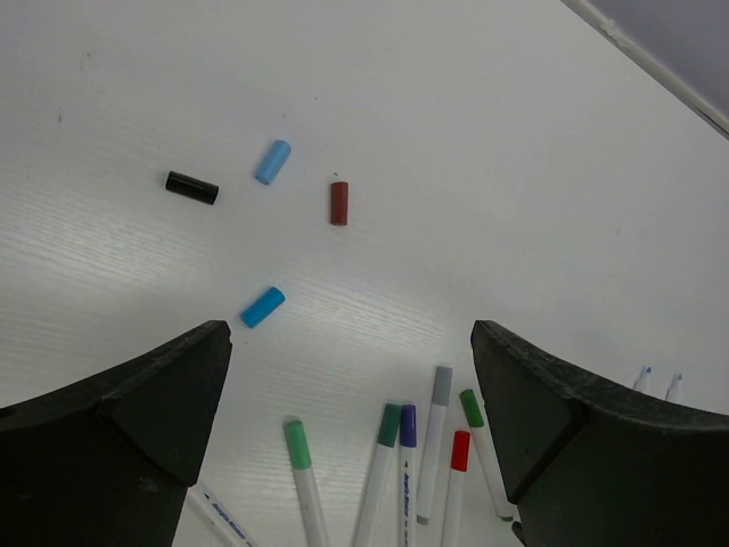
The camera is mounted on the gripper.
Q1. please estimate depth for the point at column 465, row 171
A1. Somewhere near 379 mm.

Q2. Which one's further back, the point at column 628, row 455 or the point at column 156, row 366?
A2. The point at column 156, row 366, it's more distant.

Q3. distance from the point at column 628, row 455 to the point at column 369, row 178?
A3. Close to 296 mm.

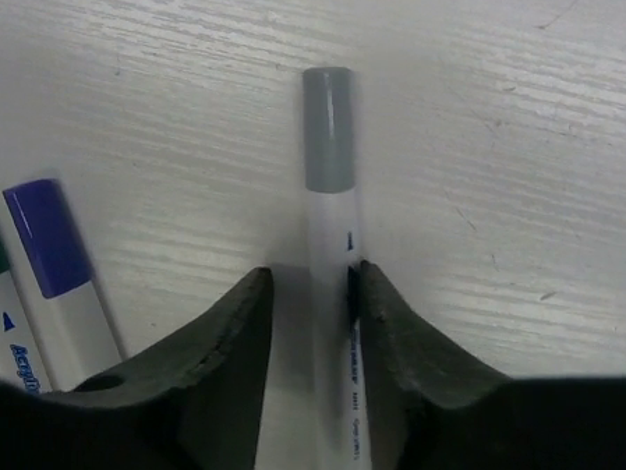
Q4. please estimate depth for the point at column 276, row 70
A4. Somewhere near 134 mm.

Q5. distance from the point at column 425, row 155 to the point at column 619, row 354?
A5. Close to 77 mm.

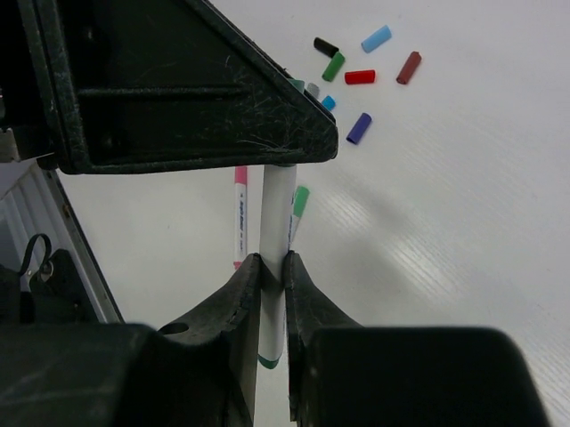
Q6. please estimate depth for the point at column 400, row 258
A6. Somewhere near 300 mm.

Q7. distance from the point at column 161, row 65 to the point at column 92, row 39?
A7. Close to 19 mm.

